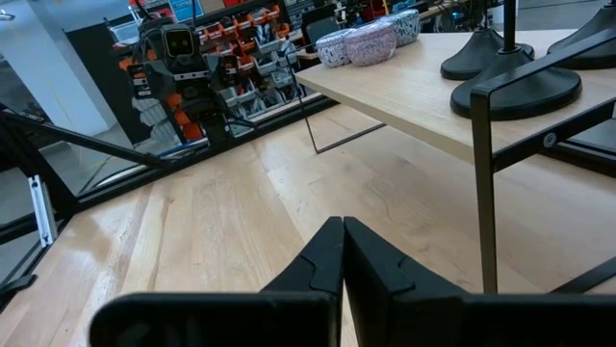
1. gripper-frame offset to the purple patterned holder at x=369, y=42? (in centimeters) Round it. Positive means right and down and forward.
[6, -7, 32]
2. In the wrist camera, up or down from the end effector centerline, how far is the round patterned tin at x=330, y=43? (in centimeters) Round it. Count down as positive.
-8
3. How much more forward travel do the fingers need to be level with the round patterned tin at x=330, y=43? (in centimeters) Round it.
37
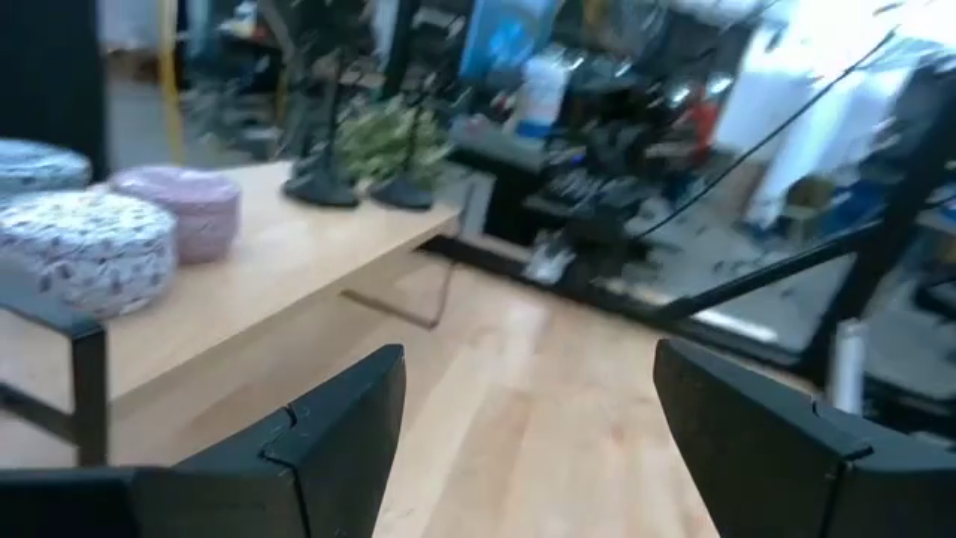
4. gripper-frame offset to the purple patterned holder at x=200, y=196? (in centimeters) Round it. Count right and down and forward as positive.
[-16, -1, 16]
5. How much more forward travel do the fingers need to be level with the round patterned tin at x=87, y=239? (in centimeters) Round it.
8
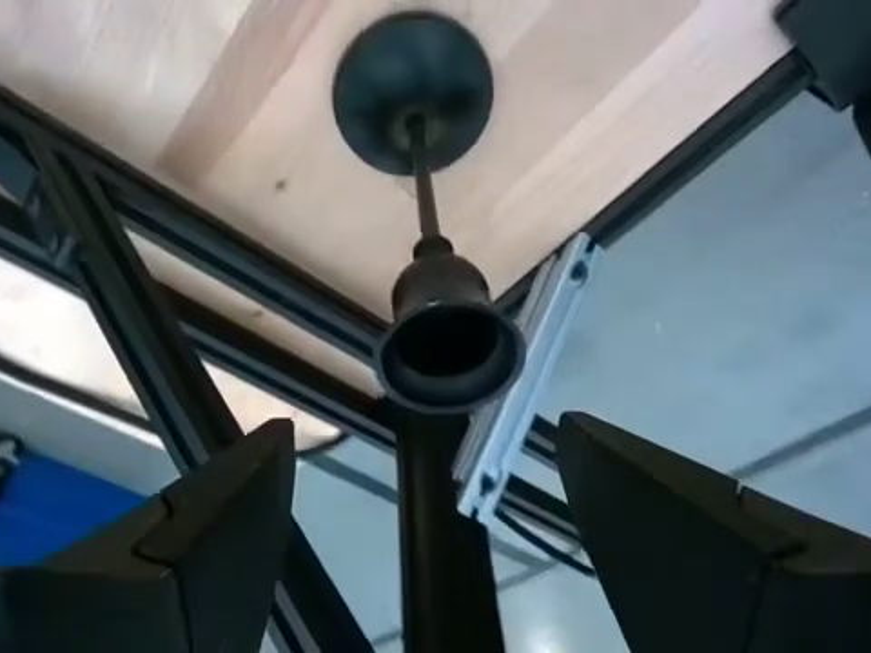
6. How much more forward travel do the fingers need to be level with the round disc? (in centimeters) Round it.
17
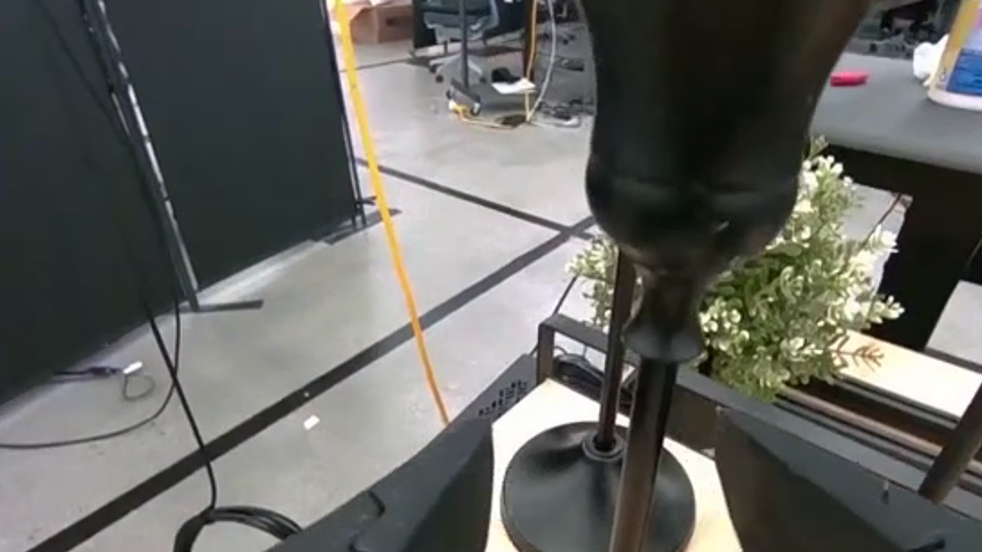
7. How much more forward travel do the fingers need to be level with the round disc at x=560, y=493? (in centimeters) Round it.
7
